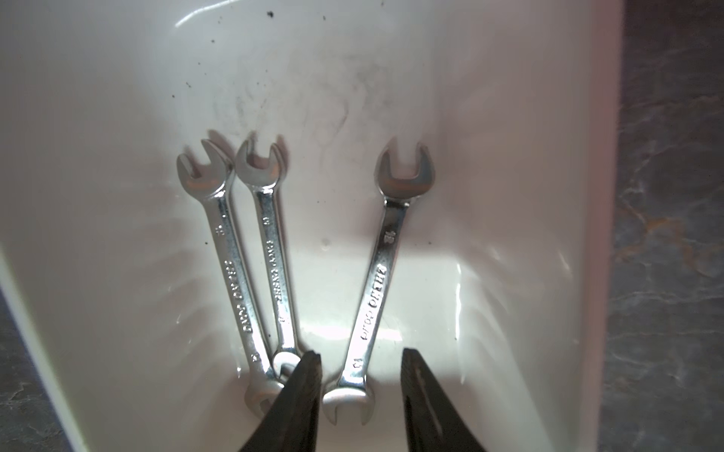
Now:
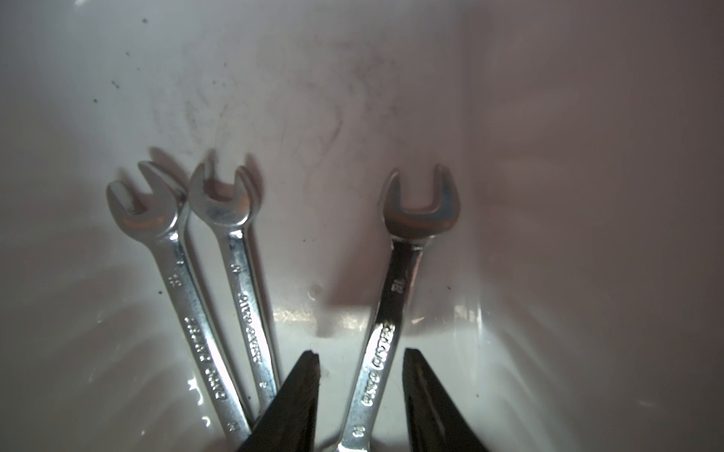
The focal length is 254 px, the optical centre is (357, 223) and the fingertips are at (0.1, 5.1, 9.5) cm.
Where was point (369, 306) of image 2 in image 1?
[367, 253]
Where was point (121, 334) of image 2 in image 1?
[175, 272]
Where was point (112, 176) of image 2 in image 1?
[180, 150]
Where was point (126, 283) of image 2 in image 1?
[182, 232]
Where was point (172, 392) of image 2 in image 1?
[210, 323]
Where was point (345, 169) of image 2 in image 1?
[349, 146]
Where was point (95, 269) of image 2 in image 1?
[162, 221]
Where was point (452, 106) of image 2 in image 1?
[429, 99]
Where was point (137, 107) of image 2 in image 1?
[202, 100]
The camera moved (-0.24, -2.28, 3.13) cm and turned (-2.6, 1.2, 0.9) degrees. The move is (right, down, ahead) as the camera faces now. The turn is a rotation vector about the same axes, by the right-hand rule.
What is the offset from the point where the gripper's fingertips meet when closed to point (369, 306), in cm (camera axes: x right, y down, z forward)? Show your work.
Match in image 1: (367, 253)
Lens distortion: small
Corrected for the turn = (367, 253) rotated by (2.6, -1.2, -0.9) degrees = (362, 241)
Shift in y = 241 - 306 = -65 px
Pixels from centre = 241 - 223 = 18 px
Depth = (focal length × move down - pixels from centre × move ahead) / shift = (254 × (-2.28) - 18 × 3.13) / (-65) = (-579.12 - 56.34) / (-65) = -635.46 / (-65) = 9.8 cm
Right of the camera ≈ 0.5 cm
Down from the camera ≈ 3.0 cm
Offset = (right, down, depth) - fingertips = (0.5, 3.0, 9.8) - (0.1, 5.1, 9.5) = (0.4, -2.1, 0.3) cm
Would closing now pinch that exact spot? maybe
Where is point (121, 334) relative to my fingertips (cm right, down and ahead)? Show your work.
Match in image 1: (175, 272)
Lens distortion: small
Corrected for the turn = (175, 272) rotated by (2.6, -1.2, -0.9) degrees = (169, 264)
Shift in y = 264 - 334 = -70 px
Pixels from centre = 264 - 223 = 41 px
Depth = (focal length × move down - pixels from centre × move ahead) / shift = (254 × (-2.28) - 41 × 3.13) / (-70) = (-579.12 - 128.33) / (-70) = -707.45 / (-70) = 10.1 cm
Right of the camera ≈ -9.4 cm
Down from the camera ≈ 4.1 cm
Offset = (right, down, depth) - fingertips = (-9.4, 4.1, 10.1) - (0.1, 5.1, 9.5) = (-9.5, -1.0, 0.6) cm
Would closing now pinch that exact spot? no
